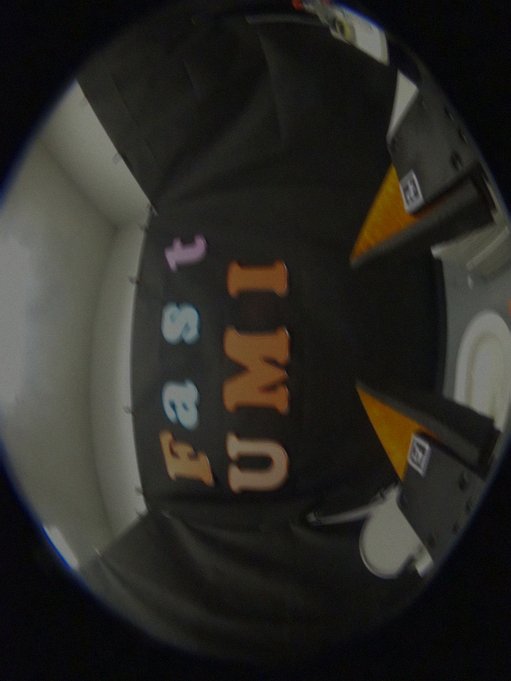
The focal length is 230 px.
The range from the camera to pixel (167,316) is 1206 millimeters.
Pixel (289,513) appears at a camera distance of 1099 millimeters.
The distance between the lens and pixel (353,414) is 1064 millimeters.
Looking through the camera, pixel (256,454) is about 1123 millimeters away.
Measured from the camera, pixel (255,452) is 1123 millimeters away.
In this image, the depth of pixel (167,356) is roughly 1207 millimeters.
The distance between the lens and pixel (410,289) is 1005 millimeters.
